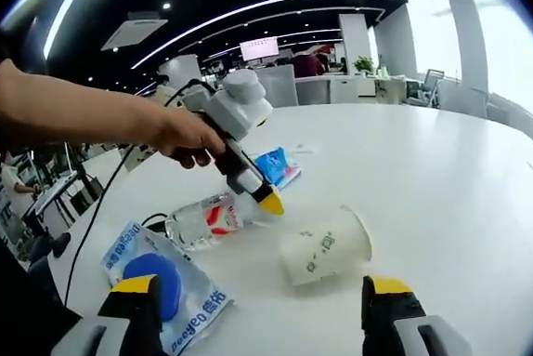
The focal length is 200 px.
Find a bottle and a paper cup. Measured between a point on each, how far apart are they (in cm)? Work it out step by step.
Bottle: at (196, 225), depth ≈ 29.4 cm
Paper cup: at (324, 248), depth ≈ 16.8 cm
Gap in the image plane ≈ 15.5 cm
Depth gap = 29.4 - 16.8 = 12.6 cm
Distance = √(gap in the image plane² + depth gap²) = √(15.5² + 12.6²) = 20.0 cm
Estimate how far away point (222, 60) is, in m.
3.114
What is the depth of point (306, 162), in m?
0.437
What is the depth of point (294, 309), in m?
0.180
